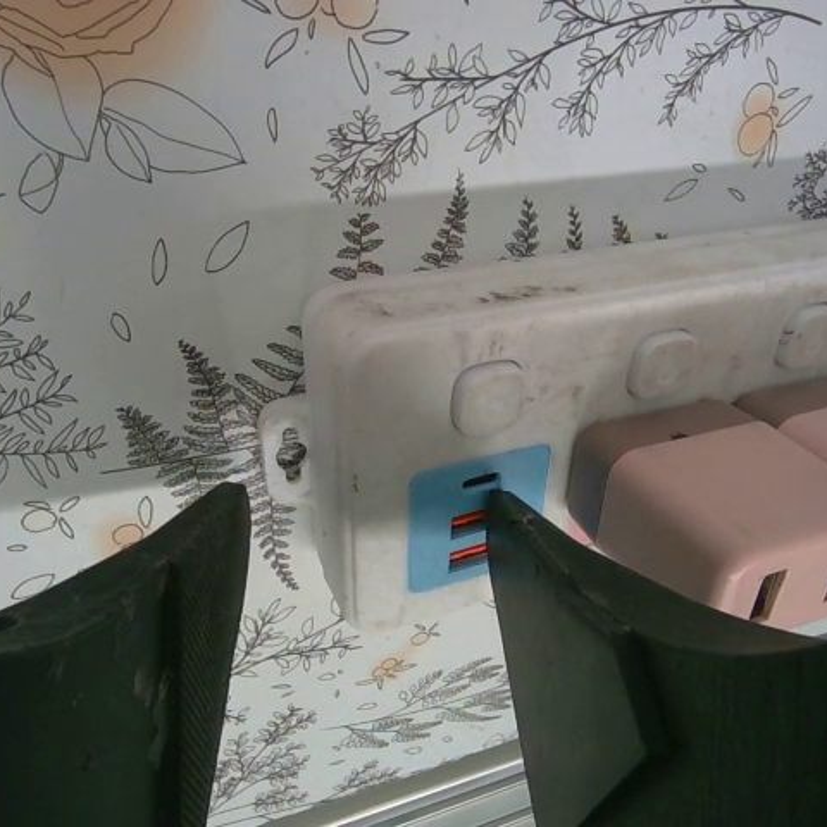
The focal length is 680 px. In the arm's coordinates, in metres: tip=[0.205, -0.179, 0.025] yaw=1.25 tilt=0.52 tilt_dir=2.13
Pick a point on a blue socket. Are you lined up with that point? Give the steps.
Blue socket: at (443, 536)
Spot straight below the gripper: (364, 499)
Error right in the image ~ 0.015 m
Error up in the image ~ -0.007 m
Image right, in the arm's axes = (cos(yaw), sin(yaw)) = (cos(1.25), sin(1.25)) = (0.315, 0.949)
Image up, in the arm's axes = (-sin(yaw), cos(yaw)) = (-0.949, 0.315)
Move = error right * image right + error up * image up = 0.015 * (0.315, 0.949) + (-0.007) * (-0.949, 0.315) = (0.011, 0.012) m
New position = tip + move = (0.205, -0.179) + (0.011, 0.012) = (0.216, -0.167) m
Length of the move = sqrt(0.011**2 + 0.012**2) = 0.016 m
Lined up (within 0.02 m)? 0.016 < 0.02, so yes
